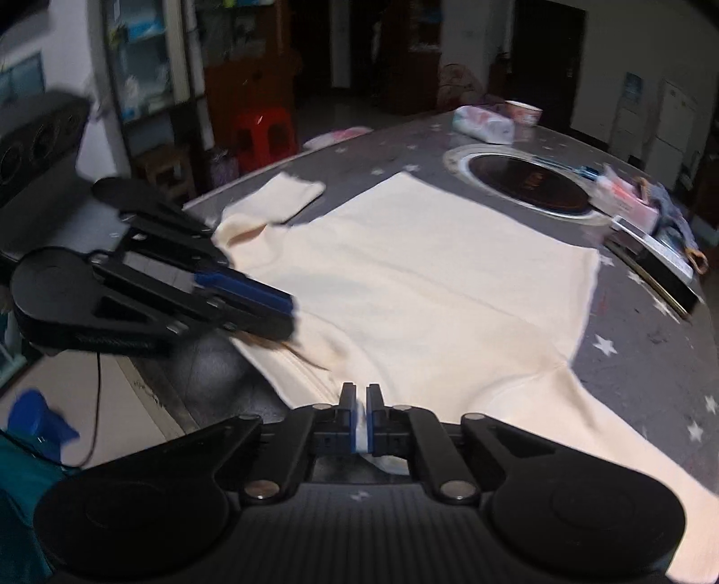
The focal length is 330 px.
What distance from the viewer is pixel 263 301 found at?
6.75 inches

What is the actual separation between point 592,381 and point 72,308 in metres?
0.319

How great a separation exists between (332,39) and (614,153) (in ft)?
13.822

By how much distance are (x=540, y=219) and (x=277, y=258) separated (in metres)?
0.330

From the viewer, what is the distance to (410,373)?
21.2 centimetres

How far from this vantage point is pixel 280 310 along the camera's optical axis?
17.7 centimetres

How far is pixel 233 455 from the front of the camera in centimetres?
6.8

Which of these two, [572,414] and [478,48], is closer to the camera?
[572,414]

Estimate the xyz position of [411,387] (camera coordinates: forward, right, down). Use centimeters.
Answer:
(20.3, 3.2, 4.8)

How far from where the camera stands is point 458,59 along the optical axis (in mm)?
3106

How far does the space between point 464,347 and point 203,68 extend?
208.1cm

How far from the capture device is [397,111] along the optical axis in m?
3.309

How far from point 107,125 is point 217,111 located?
2.313ft

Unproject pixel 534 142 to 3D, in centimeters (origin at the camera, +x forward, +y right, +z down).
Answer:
(67.2, 43.6, -41.8)

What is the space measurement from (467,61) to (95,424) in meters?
4.512

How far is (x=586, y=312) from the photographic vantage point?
0.809 ft

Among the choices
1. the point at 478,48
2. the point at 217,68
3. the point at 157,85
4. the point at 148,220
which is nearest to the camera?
the point at 148,220

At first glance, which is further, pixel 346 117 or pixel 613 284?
pixel 346 117

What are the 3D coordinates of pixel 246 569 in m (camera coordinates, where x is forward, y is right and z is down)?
(0.035, -0.016, 0.038)

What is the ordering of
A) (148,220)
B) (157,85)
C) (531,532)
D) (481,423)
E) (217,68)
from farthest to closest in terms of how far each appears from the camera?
1. (217,68)
2. (157,85)
3. (148,220)
4. (481,423)
5. (531,532)

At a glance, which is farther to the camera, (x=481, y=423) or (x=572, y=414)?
(x=572, y=414)

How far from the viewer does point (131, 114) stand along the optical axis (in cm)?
105.1

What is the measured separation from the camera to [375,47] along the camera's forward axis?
298.7cm
